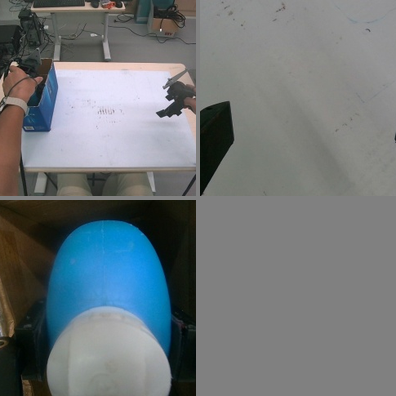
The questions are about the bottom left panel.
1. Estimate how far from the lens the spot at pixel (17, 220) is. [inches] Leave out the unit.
3.9
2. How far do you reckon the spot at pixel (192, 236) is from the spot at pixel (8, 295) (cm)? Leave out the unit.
9.4
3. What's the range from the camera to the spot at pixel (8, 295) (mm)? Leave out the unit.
83
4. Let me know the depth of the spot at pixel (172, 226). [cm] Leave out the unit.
11.0
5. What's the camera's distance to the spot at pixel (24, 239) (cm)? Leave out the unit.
10.3
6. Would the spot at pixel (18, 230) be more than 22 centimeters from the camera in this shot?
No.
